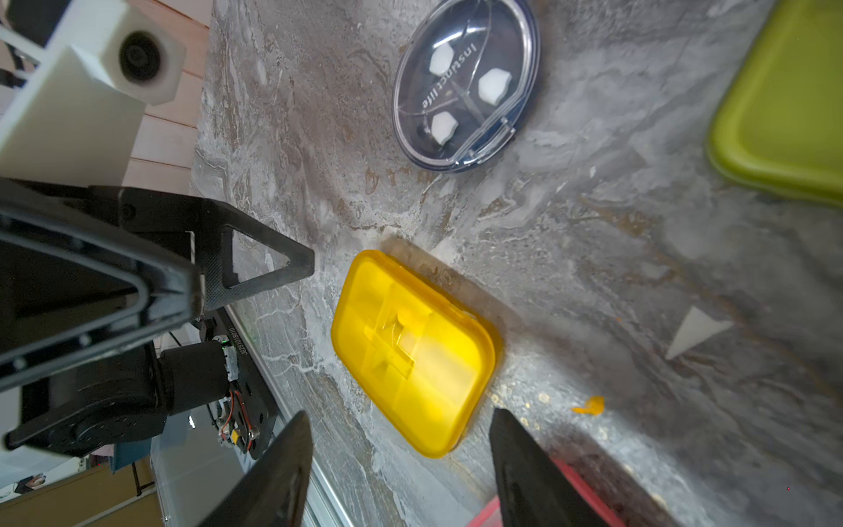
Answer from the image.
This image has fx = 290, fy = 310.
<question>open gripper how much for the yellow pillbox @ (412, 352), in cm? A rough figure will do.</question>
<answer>approximately 10 cm</answer>
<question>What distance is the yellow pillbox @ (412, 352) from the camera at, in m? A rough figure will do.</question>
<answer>approximately 0.15 m</answer>
